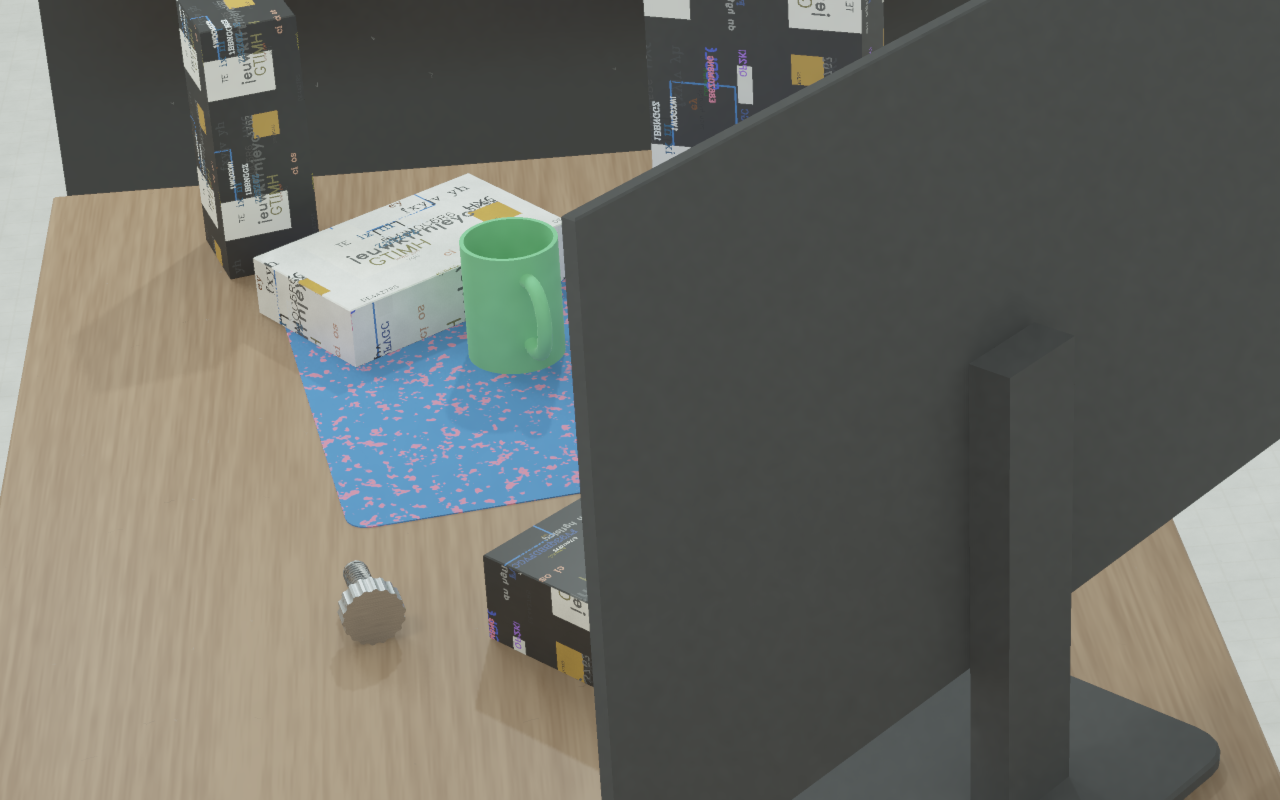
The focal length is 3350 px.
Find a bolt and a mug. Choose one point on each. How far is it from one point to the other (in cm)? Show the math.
Bolt: pixel (369, 606), depth ≈ 196.8 cm
Mug: pixel (512, 295), depth ≈ 223.5 cm
Difference in the image plane ≈ 20.5 cm
Depth difference = 223.5 - 196.8 = 26.7 cm
Straight-line distance = sqrt(difference in the image plane^2 + depth difference^2) = sqrt(20.5^2 + 26.7^2) = 33.7 cm
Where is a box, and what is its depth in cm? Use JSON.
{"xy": [384, 270], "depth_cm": 231.2}
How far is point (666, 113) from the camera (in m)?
2.414
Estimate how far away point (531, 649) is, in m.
1.956
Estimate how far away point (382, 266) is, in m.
2.318
